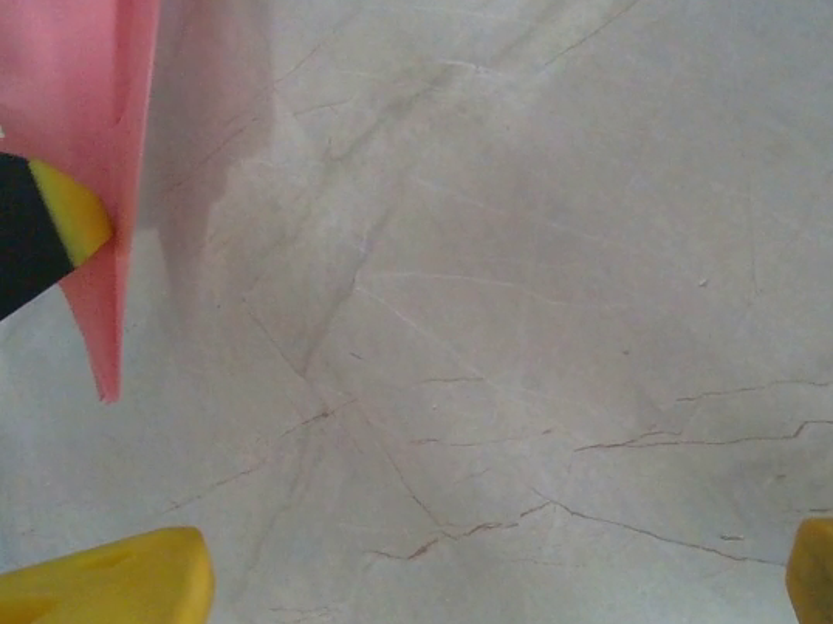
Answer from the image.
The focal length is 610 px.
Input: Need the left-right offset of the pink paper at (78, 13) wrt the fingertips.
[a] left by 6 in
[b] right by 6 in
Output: [a]
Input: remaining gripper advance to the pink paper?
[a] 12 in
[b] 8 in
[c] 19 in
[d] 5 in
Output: [b]
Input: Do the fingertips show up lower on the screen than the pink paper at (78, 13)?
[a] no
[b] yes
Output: [b]
